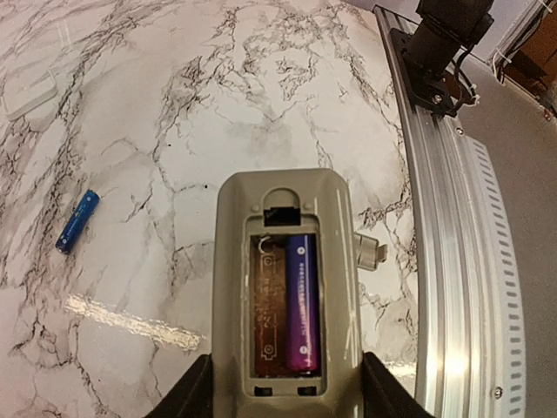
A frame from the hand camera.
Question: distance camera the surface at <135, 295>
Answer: about 0.149 meters

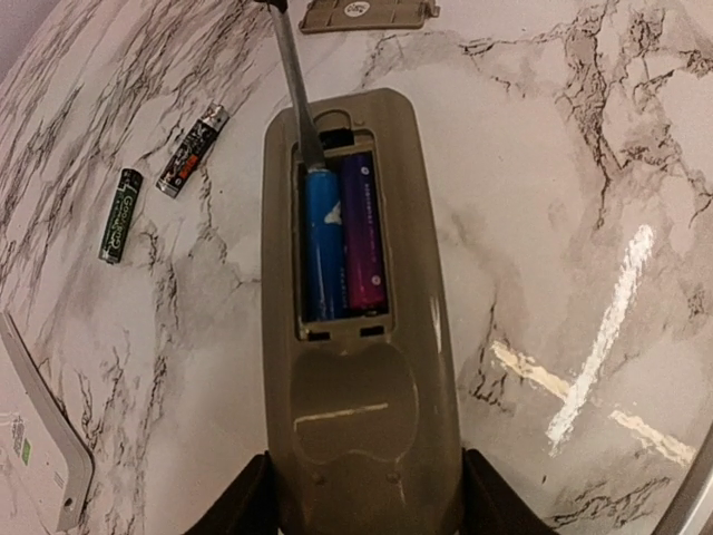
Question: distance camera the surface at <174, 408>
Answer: about 0.122 meters

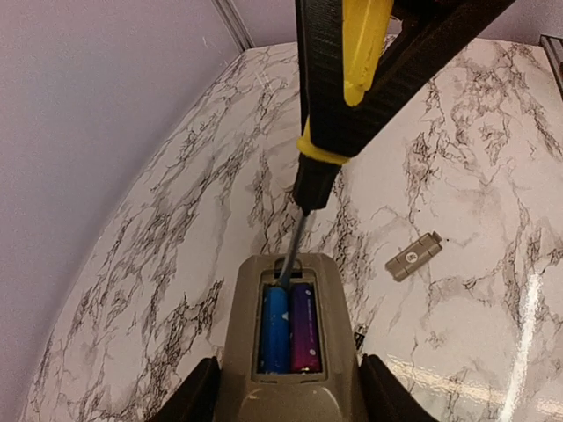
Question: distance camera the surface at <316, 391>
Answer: about 0.071 meters

